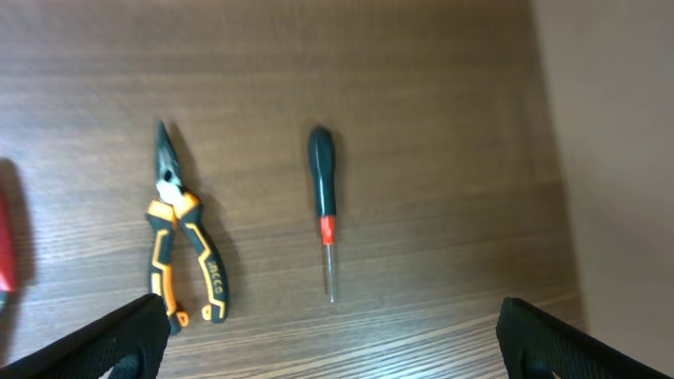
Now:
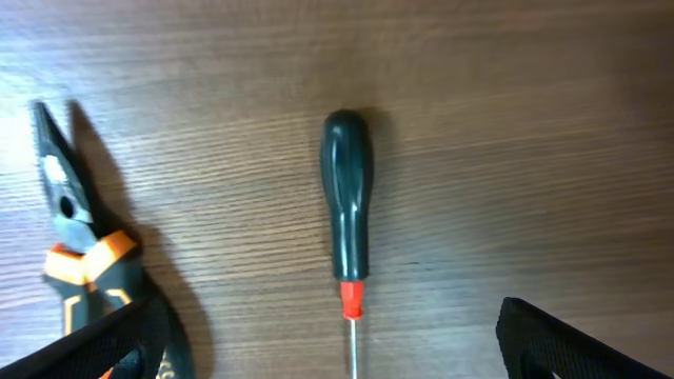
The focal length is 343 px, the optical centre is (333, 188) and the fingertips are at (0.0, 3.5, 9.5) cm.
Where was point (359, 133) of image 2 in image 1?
[327, 136]
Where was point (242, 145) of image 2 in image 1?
[264, 148]
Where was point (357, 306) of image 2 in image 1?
[330, 235]
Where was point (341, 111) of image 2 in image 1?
[317, 128]
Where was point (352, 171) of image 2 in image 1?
[325, 154]
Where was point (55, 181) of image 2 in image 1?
[163, 161]
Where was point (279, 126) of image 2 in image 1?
[285, 138]
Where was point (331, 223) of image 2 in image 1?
[314, 185]
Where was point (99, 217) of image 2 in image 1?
[183, 185]
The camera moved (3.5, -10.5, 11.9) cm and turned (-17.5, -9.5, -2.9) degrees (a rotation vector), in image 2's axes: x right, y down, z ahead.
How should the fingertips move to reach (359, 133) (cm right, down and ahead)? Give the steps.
In image 1: (327, 136)
Lens distortion: small
With the camera's turn undone = (327, 136) rotated by (17.5, 9.5, 2.9) degrees = (393, 19)
Disparity in y = 19 − 133 = -114 px
Pixels from centre = 19 − 188 = -169 px
Depth = (focal length × move down − pixels from centre × move ahead) ÷ disparity = (343 × (-10.5) − (-169) × 11.9) ÷ (-114) = (-3601.5 − (-2011.1)) ÷ (-114) = -1590.4 ÷ (-114) = 14.0 cm
Right of the camera = (x − centre x) × depth ÷ focal length = (359 − 333) × 14.0 ÷ 343 = 1.1 cm
Down from the camera = (y − centre y) × depth ÷ focal length = (133 − 188) × 14.0 ÷ 343 = -2.2 cm
From the fingertips = (right, down, depth) − fingertips = (1.1, -2.2, 14.0) − (0.0, 3.5, 9.5) = (1.1, -5.7, 4.5) cm
Is that point where the fingertips would close? no
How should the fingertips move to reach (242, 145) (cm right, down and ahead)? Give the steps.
In image 1: (264, 148)
Lens distortion: small
With the camera's turn undone = (264, 148) rotated by (17.5, 9.5, 2.9) degrees = (324, 34)
Disparity in y = 34 − 145 = -111 px
Pixels from centre = 34 − 188 = -154 px
Depth = (focal length × move down − pixels from centre × move ahead) ÷ disparity = (343 × (-10.5) − (-154) × 11.9) ÷ (-111) = (-3601.5 − (-1832.6)) ÷ (-111) = -1768.9 ÷ (-111) = 15.9 cm
Right of the camera = (x − centre x) × depth ÷ focal length = (242 − 333) × 15.9 ÷ 343 = -4.2 cm
Down from the camera = (y − centre y) × depth ÷ focal length = (145 − 188) × 15.9 ÷ 343 = -2.0 cm
From the fingertips = (right, down, depth) − fingertips = (-4.2, -2.0, 15.9) − (0.0, 3.5, 9.5) = (-4.2, -5.5, 6.4) cm
Is that point where the fingertips would close? no
